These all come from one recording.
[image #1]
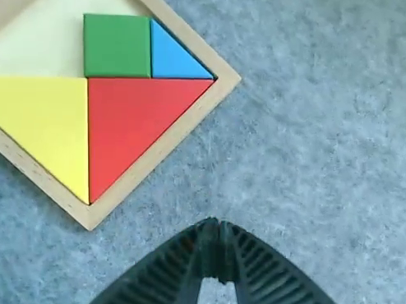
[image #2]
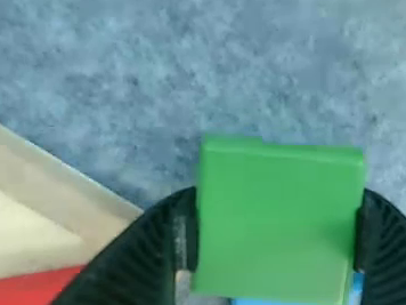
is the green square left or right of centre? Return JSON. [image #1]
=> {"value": "left"}
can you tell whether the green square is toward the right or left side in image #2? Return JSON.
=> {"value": "right"}
